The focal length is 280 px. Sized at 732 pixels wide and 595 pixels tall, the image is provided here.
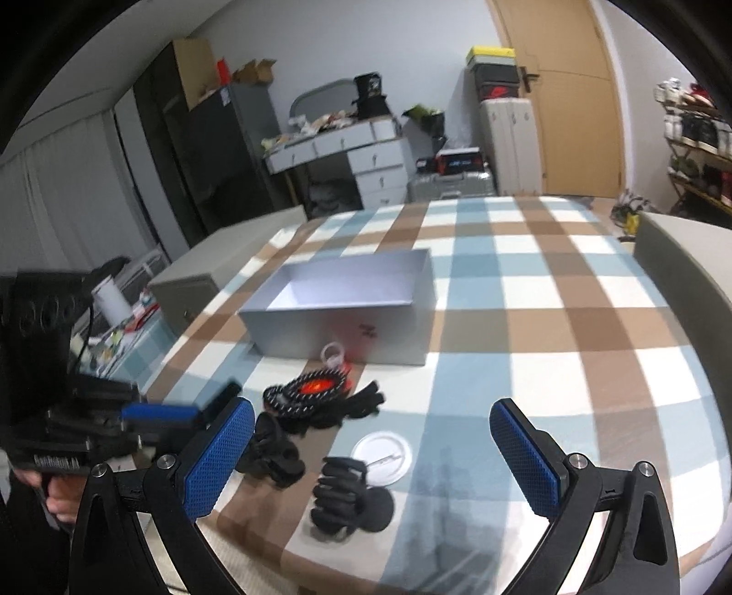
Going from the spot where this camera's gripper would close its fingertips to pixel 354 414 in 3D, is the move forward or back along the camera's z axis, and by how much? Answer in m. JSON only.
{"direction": "forward", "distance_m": 0.078}

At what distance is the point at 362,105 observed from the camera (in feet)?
4.521

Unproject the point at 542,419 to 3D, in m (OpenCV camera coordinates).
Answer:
(0.118, 0.071, 0.163)

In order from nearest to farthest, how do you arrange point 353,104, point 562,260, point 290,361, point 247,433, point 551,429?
point 247,433 → point 551,429 → point 290,361 → point 562,260 → point 353,104

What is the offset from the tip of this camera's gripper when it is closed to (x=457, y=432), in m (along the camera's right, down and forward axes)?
(0.056, 0.042, 0.048)

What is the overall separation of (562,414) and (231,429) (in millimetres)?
201

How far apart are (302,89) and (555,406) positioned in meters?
2.484

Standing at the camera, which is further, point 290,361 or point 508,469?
point 290,361

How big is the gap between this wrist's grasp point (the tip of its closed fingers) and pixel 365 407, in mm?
81

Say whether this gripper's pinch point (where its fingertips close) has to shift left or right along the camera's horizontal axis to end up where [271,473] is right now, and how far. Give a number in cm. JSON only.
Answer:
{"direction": "left", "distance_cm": 7.0}

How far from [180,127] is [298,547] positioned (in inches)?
111.53

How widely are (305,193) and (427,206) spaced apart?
1.789 meters

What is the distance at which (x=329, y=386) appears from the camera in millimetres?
221

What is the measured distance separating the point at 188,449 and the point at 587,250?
0.455 metres

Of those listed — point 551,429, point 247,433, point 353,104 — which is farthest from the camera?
point 353,104

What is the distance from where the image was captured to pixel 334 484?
0.128m

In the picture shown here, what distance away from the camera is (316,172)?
81.49 inches

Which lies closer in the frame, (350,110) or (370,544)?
(370,544)

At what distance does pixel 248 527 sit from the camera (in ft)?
0.474

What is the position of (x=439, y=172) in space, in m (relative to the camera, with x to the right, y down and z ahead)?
(0.341, -0.764, 1.312)

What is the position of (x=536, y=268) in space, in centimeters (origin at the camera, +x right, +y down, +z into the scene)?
(20.1, -6.1, 30.5)

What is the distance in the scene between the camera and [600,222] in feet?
1.199

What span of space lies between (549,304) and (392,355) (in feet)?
0.563

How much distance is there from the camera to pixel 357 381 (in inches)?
9.46

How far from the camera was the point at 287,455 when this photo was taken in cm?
16.4

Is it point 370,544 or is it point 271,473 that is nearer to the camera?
point 370,544

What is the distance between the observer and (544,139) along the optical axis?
1475 millimetres
